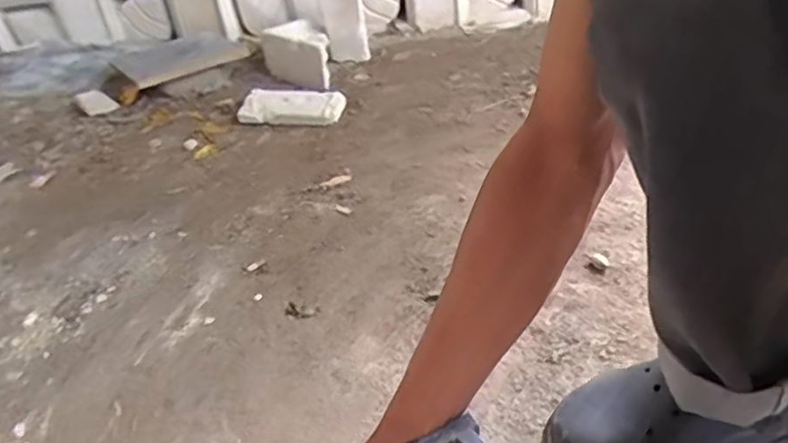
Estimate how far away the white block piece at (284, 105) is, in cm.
129.0
